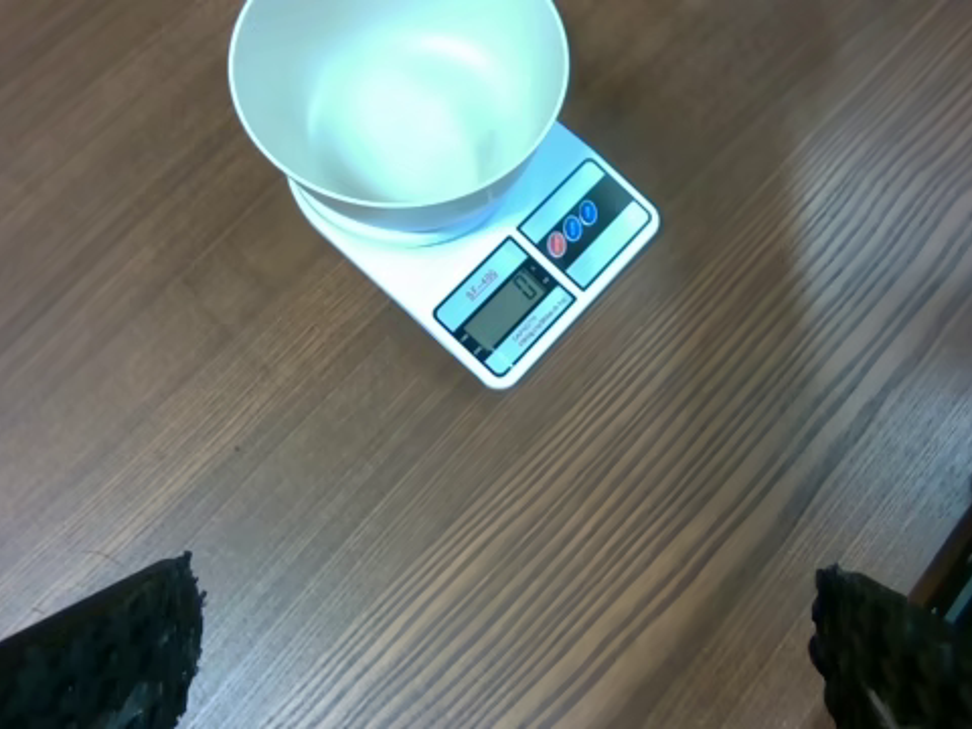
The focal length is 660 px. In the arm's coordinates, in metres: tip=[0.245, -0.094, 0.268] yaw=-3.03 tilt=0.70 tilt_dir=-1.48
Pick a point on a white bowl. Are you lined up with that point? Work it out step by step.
White bowl: pixel (399, 92)
Going straight down, the gripper lands at: (508, 545)
Error right in the image ≈ -0.068 m
Error up in the image ≈ 0.259 m
Image right, in the arm's axes = (cos(yaw), sin(yaw)) = (cos(-3.03), sin(-3.03)) = (-0.994, -0.111)
Image up, in the arm's axes = (-sin(yaw), cos(yaw)) = (0.111, -0.994)
Move = error right × image right + error up × image up = -0.068 × (-0.994, -0.111) + 0.259 × (0.111, -0.994) = (0.096, -0.250) m
New position = tip + move = (0.245, -0.094) + (0.096, -0.250) = (0.341, -0.344) m
Distance to move = √(0.096² + (-0.250)²) = 0.268 m
Lined up (within 0.02 m)? 0.268 ≥ 0.02, so no
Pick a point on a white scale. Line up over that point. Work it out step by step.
White scale: pixel (499, 286)
Going straight down, the gripper lands at: (508, 545)
Error right in the image ≈ -0.008 m
Error up in the image ≈ 0.146 m
Image right, in the arm's axes = (cos(yaw), sin(yaw)) = (cos(-3.03), sin(-3.03)) = (-0.994, -0.111)
Image up, in the arm's axes = (-sin(yaw), cos(yaw)) = (0.111, -0.994)
Move = error right × image right + error up × image up = -0.008 × (-0.994, -0.111) + 0.146 × (0.111, -0.994) = (0.024, -0.144) m
New position = tip + move = (0.245, -0.094) + (0.024, -0.144) = (0.269, -0.238) m
Distance to move = √(0.024² + (-0.144)²) = 0.146 m
Lined up already (within 0.02 m)? 0.146 ≥ 0.02, so no
